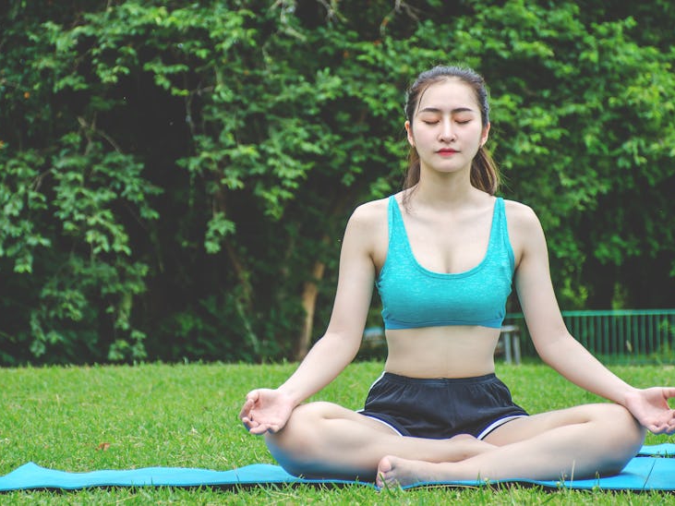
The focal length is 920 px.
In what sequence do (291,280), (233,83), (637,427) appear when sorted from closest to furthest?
(637,427)
(233,83)
(291,280)

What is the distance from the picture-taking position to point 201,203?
1094 centimetres

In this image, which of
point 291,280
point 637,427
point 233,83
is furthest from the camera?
point 291,280

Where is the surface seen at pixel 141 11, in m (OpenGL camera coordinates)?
(-1.98, 2.45, -9.28)

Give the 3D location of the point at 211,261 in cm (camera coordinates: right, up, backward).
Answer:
(-160, -11, -1171)

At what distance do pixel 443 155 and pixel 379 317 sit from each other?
1214 centimetres

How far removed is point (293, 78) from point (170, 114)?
1811 mm

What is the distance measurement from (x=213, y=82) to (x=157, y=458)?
21.6 ft

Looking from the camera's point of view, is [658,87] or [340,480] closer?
[340,480]

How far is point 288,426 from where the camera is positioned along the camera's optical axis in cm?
300

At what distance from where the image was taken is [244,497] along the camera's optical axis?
2960mm

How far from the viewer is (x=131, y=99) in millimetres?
10725

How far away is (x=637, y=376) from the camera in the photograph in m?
7.65

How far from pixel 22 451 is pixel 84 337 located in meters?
6.82

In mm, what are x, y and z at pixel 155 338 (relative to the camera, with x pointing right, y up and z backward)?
(-2294, -1077, -11554)

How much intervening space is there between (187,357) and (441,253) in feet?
28.2

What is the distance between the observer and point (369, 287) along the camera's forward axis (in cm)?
341

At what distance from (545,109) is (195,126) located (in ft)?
13.1

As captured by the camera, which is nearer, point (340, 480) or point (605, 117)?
point (340, 480)

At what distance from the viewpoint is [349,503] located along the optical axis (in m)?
2.76

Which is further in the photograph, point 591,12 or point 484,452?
point 591,12

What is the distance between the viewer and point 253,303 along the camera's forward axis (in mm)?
11841

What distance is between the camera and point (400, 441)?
3.12 meters
